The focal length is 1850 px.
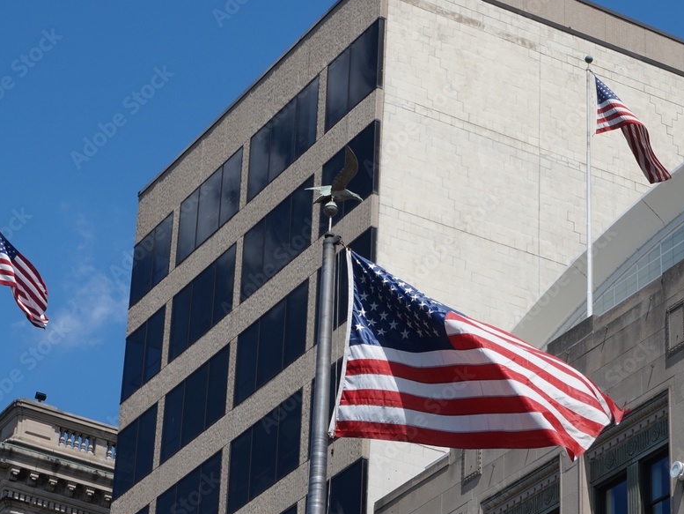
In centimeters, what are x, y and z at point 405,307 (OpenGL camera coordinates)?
(88, -70, -2574)

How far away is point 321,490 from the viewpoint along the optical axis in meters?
23.2

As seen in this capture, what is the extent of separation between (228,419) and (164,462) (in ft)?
10.7

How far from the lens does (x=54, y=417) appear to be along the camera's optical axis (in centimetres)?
5682

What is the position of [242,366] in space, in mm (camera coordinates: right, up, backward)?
(-2606, -2860, -48537)

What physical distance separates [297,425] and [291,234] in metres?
5.64

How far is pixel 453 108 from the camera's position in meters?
48.7

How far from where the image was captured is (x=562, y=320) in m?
42.6

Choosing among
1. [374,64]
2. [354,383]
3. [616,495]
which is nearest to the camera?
[354,383]

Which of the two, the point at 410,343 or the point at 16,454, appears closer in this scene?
the point at 410,343

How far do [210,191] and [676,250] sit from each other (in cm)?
1729

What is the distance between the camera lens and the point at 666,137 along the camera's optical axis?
52458 mm

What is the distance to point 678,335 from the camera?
3091cm

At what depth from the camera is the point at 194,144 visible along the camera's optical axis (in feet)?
182

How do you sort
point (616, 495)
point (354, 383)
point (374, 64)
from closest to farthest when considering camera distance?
point (354, 383)
point (616, 495)
point (374, 64)

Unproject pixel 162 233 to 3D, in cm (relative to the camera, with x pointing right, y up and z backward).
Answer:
(-534, 71, -5513)

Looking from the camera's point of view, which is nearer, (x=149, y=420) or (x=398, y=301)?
(x=398, y=301)

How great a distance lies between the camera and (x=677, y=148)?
52548mm

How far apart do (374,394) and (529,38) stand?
27495mm

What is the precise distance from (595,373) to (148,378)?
2245 cm

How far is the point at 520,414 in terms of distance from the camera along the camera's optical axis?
25.2m

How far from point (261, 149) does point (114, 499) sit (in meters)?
10.8

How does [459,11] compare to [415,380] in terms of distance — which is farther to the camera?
[459,11]
